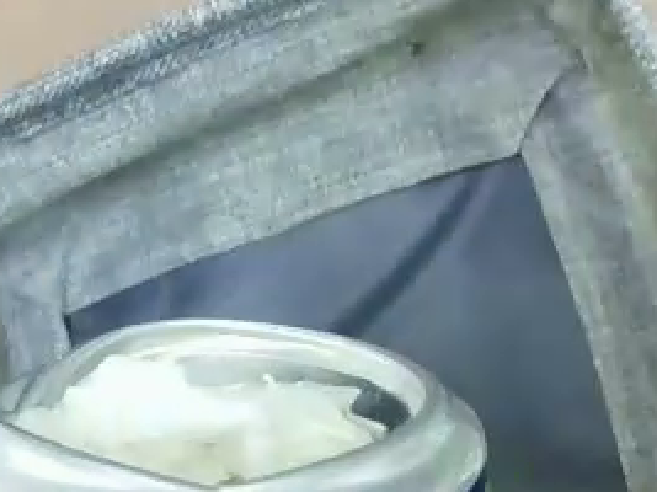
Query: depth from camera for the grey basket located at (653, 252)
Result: The depth is 25.7 cm.
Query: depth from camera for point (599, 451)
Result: The depth is 25.5 cm.
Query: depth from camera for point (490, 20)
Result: The depth is 24.7 cm.
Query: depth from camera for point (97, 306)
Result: The depth is 29.2 cm.
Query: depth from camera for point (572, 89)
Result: The depth is 26.5 cm.
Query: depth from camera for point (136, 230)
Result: The depth is 28.7 cm.
